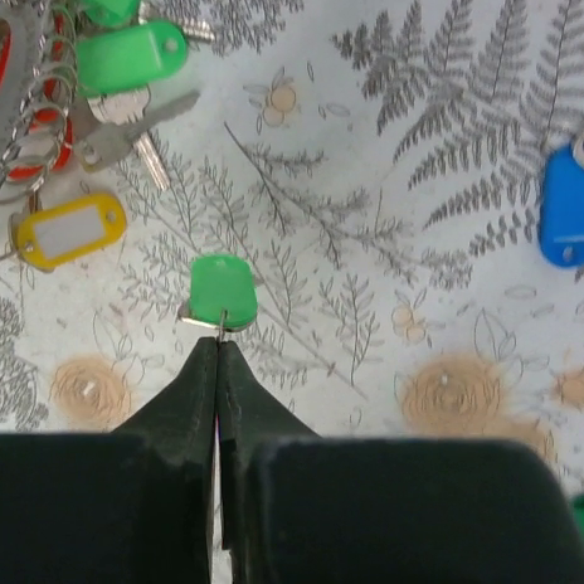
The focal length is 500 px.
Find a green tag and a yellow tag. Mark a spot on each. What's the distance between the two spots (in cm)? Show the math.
Green tag: at (129, 58), depth ≈ 18.9 cm
Yellow tag: at (56, 237), depth ≈ 19.2 cm
Difference in the image plane ≈ 7.5 cm
Depth difference = 19.2 − 18.9 = 0.3 cm
Distance = √(difference in the image plane² + depth difference²) = √(7.5² + 0.3²) = 7.5 cm
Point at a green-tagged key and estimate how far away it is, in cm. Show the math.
Location: (111, 1)
Edge pixels: (82, 3), (139, 3)
Span in the image = 139 − 82 = 57 px
True span ≈ 2.2 cm
Distance = focal length × true span / span in the image = 500 × 2.2 / 57 = 19.3 cm
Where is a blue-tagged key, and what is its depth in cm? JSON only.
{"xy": [578, 169], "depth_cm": 18.7}
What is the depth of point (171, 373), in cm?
23.6
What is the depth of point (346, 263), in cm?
21.1
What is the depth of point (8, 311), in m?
0.24
